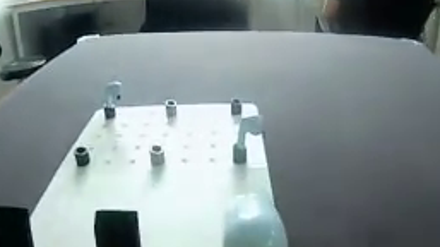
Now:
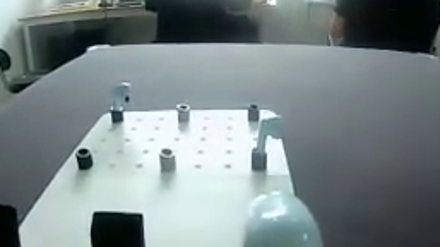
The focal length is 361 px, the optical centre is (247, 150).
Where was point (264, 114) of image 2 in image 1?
[246, 109]
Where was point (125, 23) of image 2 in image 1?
[114, 6]
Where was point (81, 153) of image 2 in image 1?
[78, 151]
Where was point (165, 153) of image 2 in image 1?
[155, 149]
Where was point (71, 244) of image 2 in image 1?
[75, 238]
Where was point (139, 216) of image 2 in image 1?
[135, 214]
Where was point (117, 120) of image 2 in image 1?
[110, 117]
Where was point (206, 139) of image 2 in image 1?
[192, 134]
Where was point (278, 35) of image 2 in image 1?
[267, 16]
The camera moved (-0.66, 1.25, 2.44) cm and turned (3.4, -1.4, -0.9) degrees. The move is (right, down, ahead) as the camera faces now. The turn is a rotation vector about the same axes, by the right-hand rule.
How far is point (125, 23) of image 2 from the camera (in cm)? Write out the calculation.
Same point in image 1: (114, 6)
Lens distortion: too large to triangulate
Estimated depth ≈ 234.4 cm
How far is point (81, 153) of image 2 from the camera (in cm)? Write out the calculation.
Same point in image 1: (78, 151)
Lens distortion: too large to triangulate
Estimated depth ≈ 23.6 cm
